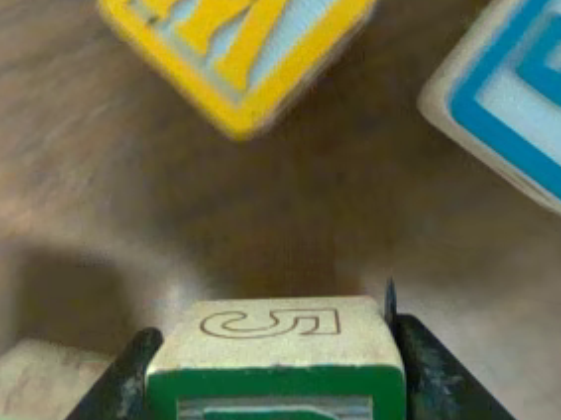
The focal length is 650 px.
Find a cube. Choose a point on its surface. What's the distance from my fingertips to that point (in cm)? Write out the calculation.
Where the fingertips would meet: pixel (261, 381), depth ≈ 9.5 cm
Cube: pixel (276, 377), depth ≈ 7.8 cm
Ahead = object depth − fingertip depth = 7.8 − 9.5 = -1.7 cm
Right of the fingertips ≈ 0.2 cm
Down from the fingertips ≈ -0.7 cm
Straight-line distance = √(ahead² + right² + down²) = √((-1.7)² + 0.2² + (-0.7)²) = 1.8 cm
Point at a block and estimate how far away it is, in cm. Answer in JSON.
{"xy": [236, 0], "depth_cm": 9.2}
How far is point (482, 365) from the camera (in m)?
0.121
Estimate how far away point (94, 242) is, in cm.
12.9
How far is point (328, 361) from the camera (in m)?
0.078
